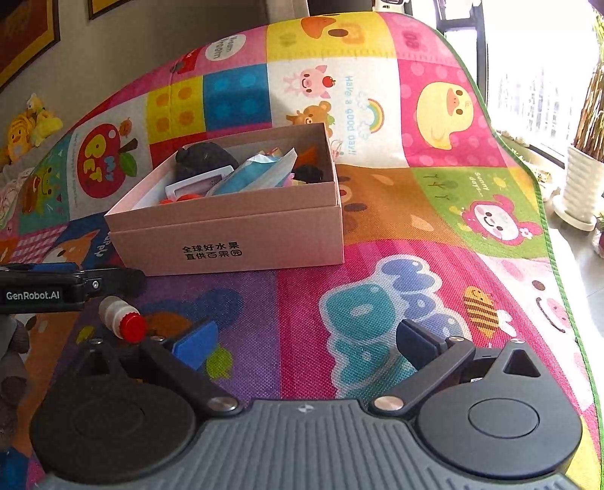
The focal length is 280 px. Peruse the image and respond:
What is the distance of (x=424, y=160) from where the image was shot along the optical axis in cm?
39.6

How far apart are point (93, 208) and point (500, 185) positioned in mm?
686

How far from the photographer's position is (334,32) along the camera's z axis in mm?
340

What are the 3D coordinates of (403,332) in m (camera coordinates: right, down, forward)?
(0.045, 0.037, 0.121)

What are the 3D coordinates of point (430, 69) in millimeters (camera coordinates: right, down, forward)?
(202, -299, 350)

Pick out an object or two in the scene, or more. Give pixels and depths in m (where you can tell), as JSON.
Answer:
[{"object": "potted plant", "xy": [587, 158]}, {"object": "red cap", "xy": [126, 321], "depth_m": 0.149}]

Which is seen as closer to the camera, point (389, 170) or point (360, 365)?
point (360, 365)

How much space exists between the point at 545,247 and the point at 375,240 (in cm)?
27.0

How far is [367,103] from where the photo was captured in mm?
374

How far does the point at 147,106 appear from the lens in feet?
1.16

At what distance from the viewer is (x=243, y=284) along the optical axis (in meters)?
0.21

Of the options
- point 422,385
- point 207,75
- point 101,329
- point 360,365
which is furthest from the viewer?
point 207,75

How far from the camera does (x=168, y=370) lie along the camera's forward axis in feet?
0.22

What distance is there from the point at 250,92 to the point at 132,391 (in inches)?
16.13

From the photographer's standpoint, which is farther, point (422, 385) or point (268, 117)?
point (268, 117)

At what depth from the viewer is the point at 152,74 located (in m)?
0.37

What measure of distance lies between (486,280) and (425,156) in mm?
272

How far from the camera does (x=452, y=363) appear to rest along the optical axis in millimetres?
71
